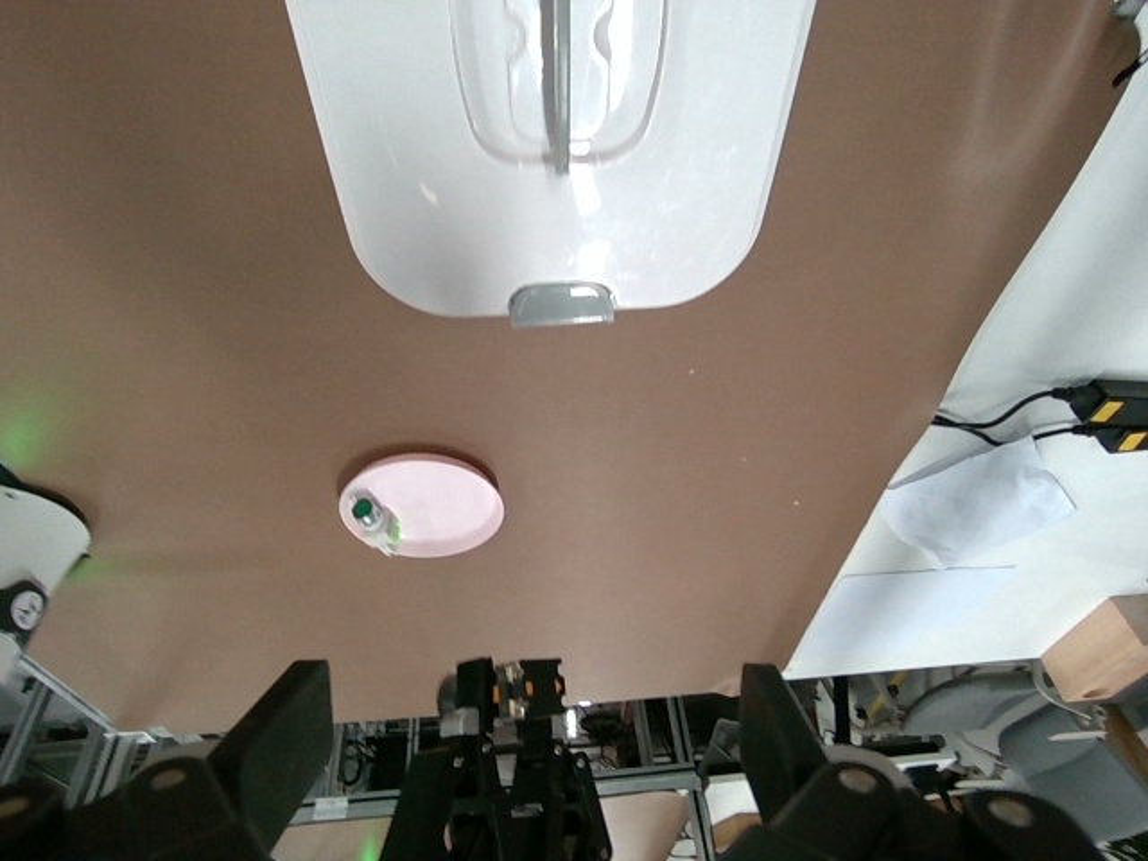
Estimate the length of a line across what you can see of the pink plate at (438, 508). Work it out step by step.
Real span: about 18.2 cm
Edges: (339, 506), (503, 506)
Apparent span = 503 - 339 = 164 px
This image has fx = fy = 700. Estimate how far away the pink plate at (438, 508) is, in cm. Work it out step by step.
Depth = focal length * real span / apparent span = 700 * 18.2 / 164 = 77.7 cm
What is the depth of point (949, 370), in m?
0.737
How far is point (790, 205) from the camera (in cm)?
56.6
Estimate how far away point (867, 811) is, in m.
0.097
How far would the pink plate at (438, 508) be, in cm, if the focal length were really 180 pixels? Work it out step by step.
Depth = focal length * real span / apparent span = 180 * 18.2 / 164 = 20.0 cm
